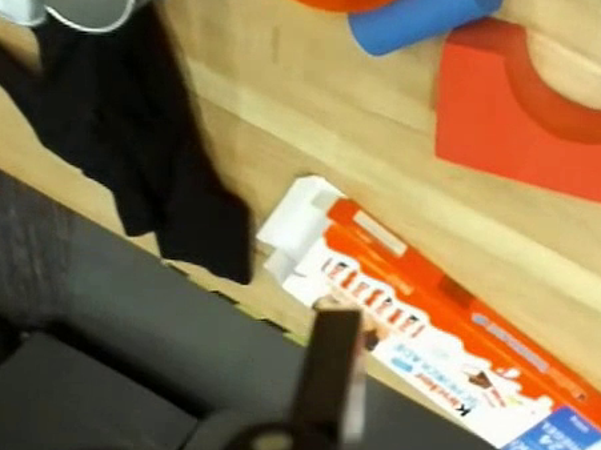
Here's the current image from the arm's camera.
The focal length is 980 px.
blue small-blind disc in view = No
distance the point at (151, 56) to the orange-and-white box at (467, 340) = 27 cm
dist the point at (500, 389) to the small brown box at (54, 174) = No small brown box in view
